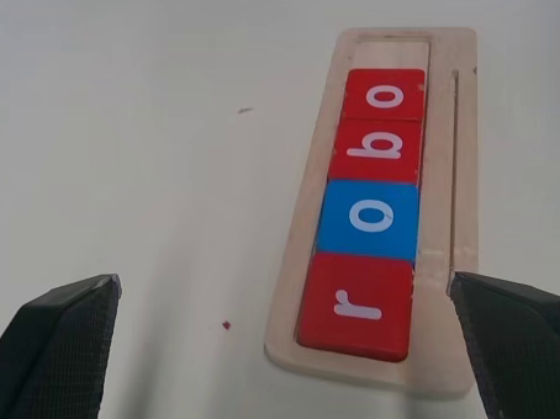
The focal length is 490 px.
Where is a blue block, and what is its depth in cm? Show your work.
Location: (368, 218)
Opposite edges: (322, 212), (417, 223)
Span in pixels = sqrt((417 - 322)^2 + (223 - 212)^2) = 96 px
True span ≈ 2.8 cm
Depth = focal length * true span / span in pixels = 490 * 2.8 / 96 = 14.3 cm
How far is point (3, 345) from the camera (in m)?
0.069
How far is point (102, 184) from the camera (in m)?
0.191
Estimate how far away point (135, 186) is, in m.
0.187
